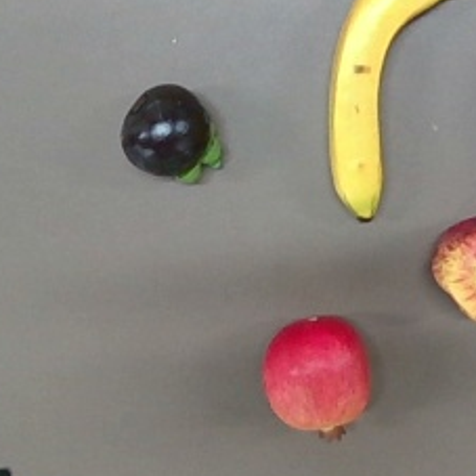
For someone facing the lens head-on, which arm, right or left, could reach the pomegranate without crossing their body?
left
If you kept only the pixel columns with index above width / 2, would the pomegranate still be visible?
yes
